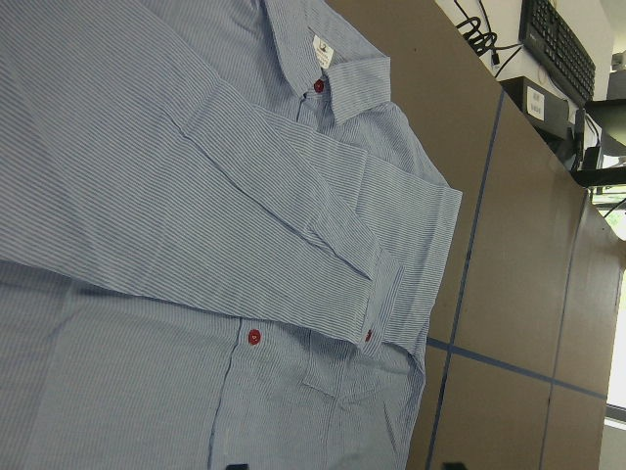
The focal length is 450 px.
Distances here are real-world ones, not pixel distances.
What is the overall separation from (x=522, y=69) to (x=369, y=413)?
828 millimetres

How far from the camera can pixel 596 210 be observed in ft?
3.419

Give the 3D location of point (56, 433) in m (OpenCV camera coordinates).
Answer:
(-0.164, 0.125, 0.289)

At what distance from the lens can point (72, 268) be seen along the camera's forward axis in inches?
10.94

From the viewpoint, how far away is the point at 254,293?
1.266ft

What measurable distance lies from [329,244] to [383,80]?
186mm

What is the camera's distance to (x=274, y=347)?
1.318ft

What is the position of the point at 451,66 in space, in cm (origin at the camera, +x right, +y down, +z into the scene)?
(18.1, -22.6, 59.8)

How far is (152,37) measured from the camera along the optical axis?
32.4cm

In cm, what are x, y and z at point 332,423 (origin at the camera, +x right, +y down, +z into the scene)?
(1.9, 18.8, 46.0)

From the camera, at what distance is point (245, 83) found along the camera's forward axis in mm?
380

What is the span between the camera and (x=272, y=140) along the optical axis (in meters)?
0.397

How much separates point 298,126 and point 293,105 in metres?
0.020

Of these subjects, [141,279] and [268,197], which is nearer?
[141,279]

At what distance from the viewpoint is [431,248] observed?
55.3 cm

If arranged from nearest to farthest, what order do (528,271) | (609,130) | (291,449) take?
(291,449) < (528,271) < (609,130)

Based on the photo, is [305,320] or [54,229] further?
[305,320]

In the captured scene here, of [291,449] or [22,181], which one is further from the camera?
[291,449]

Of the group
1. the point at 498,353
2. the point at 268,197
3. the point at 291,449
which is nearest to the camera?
the point at 268,197

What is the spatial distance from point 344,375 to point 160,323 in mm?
215

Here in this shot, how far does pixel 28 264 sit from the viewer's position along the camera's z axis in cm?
25.8

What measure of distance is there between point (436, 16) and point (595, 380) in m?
0.950

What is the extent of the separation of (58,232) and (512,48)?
3.111 feet
